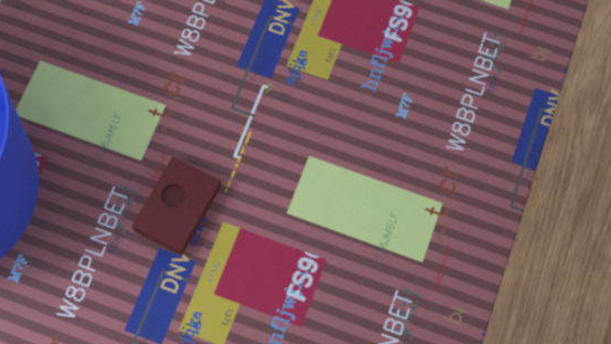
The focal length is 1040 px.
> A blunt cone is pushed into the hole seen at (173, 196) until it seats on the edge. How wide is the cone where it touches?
0.024 m
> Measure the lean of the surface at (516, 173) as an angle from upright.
90 degrees
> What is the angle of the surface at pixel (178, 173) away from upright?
90 degrees
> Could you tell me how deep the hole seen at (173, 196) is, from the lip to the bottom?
0.005 m
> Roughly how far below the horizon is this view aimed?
69 degrees
